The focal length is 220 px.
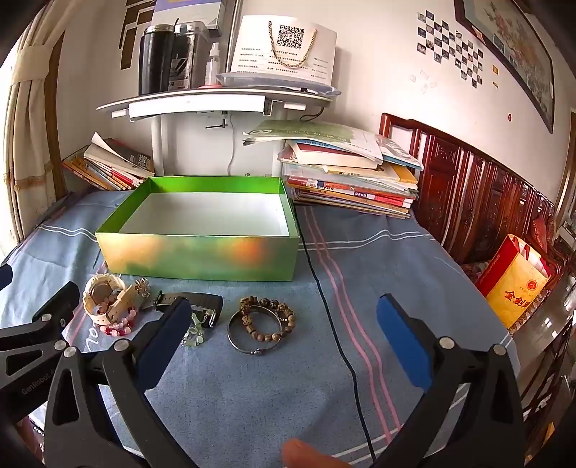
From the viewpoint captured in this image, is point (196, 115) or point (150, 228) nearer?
point (150, 228)

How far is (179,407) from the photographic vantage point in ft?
0.452

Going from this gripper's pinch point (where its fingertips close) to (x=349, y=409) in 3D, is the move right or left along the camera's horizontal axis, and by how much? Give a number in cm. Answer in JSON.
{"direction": "right", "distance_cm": 5.9}

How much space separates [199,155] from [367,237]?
526 mm

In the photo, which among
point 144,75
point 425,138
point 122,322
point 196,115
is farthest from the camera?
point 425,138

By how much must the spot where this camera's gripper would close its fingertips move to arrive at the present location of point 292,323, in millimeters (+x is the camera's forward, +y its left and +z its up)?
(98, -7, -61)

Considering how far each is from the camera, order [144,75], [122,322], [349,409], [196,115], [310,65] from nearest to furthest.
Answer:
[349,409] → [122,322] → [144,75] → [310,65] → [196,115]

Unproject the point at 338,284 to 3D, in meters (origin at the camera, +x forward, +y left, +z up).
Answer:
(0.291, -0.073, -0.069)

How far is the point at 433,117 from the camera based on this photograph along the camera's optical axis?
59.5 centimetres

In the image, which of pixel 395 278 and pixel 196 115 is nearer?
pixel 395 278

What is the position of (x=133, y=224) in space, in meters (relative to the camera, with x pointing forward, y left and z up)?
(0.317, 0.261, 0.017)

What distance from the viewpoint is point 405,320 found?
0.078 meters

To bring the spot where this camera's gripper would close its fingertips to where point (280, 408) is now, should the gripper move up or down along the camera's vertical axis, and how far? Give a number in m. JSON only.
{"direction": "down", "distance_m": 0.120}

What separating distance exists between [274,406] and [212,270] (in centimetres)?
17.7

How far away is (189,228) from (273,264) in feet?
0.625

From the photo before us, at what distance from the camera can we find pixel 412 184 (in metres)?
0.443

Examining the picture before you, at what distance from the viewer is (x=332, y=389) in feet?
0.565

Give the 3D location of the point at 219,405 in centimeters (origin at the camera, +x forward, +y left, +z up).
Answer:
(14.8, 5.8, -15.4)

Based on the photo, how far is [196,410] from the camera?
0.455 feet

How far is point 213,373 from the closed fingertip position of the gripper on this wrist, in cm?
13.0

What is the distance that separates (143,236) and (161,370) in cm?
20.7

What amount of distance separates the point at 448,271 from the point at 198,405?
17.56 inches

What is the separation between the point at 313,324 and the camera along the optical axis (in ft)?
0.788

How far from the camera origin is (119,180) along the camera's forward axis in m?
0.453

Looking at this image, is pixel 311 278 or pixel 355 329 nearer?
pixel 355 329

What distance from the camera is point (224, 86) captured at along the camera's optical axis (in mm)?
336

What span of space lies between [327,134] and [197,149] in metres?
0.408
